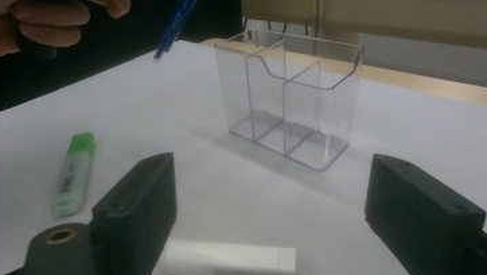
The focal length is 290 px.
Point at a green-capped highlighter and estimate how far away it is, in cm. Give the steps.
Location: (74, 173)
Opposite edges: (60, 171), (87, 180)
Size in pixels = √((87 - 60)² + (180 - 171)²) = 28 px
Real size ≈ 2.9 cm
Depth = focal length × real size / size in pixels = 290 × 2.9 / 28 = 30.0 cm
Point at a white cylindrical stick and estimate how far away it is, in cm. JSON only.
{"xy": [229, 263], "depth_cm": 18.8}
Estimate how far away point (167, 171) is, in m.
0.09
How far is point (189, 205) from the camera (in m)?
0.26
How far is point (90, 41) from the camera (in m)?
0.85
